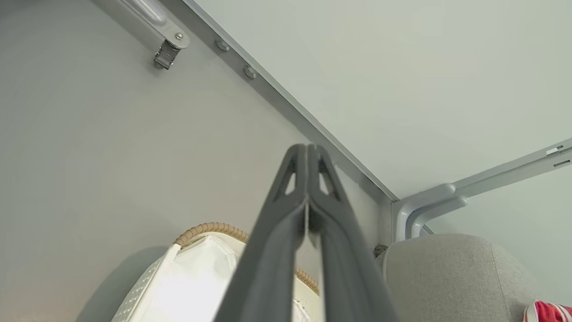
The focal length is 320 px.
| viewer distance to the spot at pixel x=147, y=223 | 52.9 cm |
| the spot at pixel x=443, y=265/the spot at pixel x=93, y=188 farther from lens | The spot at pixel x=443, y=265 |
| the spot at pixel x=88, y=201 → the spot at pixel x=443, y=265 length | 64.3 cm |
| est. distance the spot at pixel x=485, y=288 to the spot at pixel x=147, y=223 | 59.8 cm |
| the spot at pixel x=482, y=222 depth from viewpoint | 93.8 cm |
